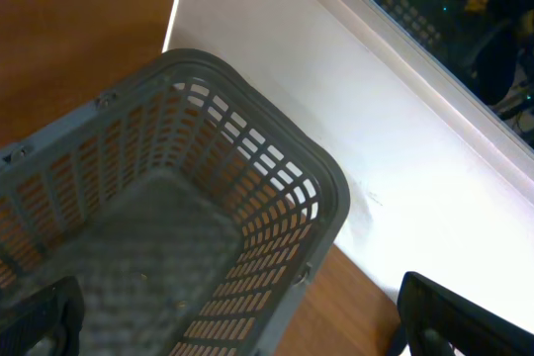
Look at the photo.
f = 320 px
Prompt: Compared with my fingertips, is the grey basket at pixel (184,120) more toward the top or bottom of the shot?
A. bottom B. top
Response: B.

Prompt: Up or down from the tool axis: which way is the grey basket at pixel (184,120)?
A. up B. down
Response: B.

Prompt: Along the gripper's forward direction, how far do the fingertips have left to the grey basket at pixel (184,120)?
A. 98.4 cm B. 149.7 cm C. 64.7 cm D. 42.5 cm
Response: D.

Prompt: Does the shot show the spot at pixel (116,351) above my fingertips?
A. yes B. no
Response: B.

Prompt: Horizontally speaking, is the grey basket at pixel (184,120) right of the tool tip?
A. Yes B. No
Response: B.

